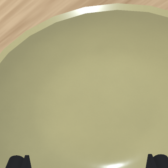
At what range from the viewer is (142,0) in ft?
0.43

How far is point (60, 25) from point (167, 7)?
7.5cm

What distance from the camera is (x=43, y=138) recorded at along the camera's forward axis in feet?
0.58

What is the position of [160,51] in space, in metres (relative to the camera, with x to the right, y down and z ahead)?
(0.050, -0.021, 0.134)

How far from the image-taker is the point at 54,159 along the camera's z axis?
184 millimetres

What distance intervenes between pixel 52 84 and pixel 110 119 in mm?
57

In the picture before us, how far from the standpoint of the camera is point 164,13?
0.10m

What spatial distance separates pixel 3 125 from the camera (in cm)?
15.1

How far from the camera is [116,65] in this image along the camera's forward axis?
5.88 inches

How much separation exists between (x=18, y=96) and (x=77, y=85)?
0.04 meters

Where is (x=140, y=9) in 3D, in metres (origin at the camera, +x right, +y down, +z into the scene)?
(0.027, -0.036, 0.099)

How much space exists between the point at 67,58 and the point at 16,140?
0.08m

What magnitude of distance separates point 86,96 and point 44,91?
33 millimetres

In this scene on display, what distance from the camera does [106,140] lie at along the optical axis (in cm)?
18.4

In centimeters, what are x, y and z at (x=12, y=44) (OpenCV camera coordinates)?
(-3.7, -2.0, 10.7)

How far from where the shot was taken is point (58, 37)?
120 mm

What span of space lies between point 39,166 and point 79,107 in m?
0.06

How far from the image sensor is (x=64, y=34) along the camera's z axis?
0.390ft
